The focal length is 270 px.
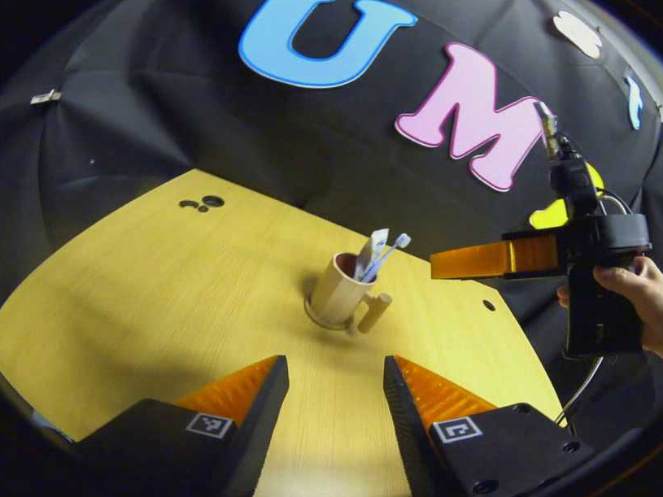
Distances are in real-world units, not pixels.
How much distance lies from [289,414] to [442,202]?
0.610 metres

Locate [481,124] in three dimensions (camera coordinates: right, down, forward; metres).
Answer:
(0.336, -0.318, 0.457)

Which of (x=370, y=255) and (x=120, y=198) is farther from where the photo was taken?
(x=120, y=198)

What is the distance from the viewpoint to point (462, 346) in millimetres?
482

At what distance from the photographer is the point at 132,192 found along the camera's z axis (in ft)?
1.809

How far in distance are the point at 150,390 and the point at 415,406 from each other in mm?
270

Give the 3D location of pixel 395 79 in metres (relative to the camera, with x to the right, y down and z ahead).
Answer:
(0.129, -0.398, 0.422)

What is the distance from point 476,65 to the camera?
0.362m

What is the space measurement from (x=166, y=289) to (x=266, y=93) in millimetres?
488

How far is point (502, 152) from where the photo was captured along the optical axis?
491 mm

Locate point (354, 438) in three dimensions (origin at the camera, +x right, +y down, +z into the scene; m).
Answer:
(0.024, 0.263, 0.238)

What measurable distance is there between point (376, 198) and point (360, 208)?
0.176 ft

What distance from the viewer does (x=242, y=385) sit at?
107 mm

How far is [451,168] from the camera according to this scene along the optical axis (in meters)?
0.547

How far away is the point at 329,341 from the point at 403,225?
43.4 centimetres

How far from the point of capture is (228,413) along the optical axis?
3.19 inches

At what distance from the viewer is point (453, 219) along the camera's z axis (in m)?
0.641

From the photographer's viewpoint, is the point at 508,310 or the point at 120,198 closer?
the point at 120,198

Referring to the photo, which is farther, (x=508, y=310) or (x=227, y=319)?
(x=508, y=310)

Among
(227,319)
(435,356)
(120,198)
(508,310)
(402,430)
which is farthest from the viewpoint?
(508,310)

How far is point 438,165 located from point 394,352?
0.469 metres

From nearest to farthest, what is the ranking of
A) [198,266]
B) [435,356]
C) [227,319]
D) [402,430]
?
[402,430] < [227,319] < [198,266] < [435,356]

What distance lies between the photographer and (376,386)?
1.060ft
